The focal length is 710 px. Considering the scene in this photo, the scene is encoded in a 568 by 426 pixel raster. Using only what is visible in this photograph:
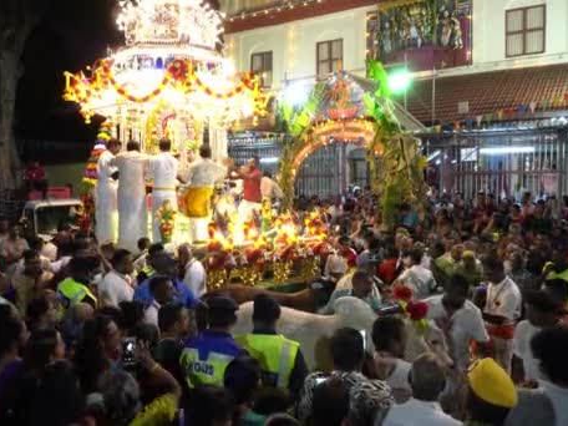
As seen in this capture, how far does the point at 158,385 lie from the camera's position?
13.5 ft

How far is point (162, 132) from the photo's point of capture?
1615 centimetres

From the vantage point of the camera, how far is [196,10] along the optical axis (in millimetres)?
15116

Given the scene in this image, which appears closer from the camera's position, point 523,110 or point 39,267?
point 39,267

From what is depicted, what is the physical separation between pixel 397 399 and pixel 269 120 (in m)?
20.5

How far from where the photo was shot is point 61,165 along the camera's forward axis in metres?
32.1

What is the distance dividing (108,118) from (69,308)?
11.1 m

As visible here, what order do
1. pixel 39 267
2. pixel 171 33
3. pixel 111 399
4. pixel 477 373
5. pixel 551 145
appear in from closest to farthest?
1. pixel 477 373
2. pixel 111 399
3. pixel 39 267
4. pixel 171 33
5. pixel 551 145

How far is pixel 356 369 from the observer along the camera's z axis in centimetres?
403

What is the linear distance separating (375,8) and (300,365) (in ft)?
76.3

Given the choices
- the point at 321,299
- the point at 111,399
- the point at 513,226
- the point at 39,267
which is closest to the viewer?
the point at 111,399

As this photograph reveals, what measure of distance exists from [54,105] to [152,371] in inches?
1285

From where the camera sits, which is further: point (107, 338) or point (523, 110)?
point (523, 110)

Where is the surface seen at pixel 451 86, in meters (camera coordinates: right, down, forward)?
(5.55, -4.19, 23.53)

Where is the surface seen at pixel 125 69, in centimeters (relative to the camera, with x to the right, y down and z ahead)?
(-328, -297, 1456)

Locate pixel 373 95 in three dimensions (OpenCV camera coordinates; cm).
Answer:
(190, -252, 1515)

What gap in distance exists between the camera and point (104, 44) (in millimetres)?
32013

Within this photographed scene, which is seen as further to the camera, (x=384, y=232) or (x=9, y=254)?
(x=384, y=232)

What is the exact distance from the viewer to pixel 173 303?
5.16 metres

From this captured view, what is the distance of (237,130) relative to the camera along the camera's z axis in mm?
23512

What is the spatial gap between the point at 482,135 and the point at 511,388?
1758cm

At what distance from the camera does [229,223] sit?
41.7 ft

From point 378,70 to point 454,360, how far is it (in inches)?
418
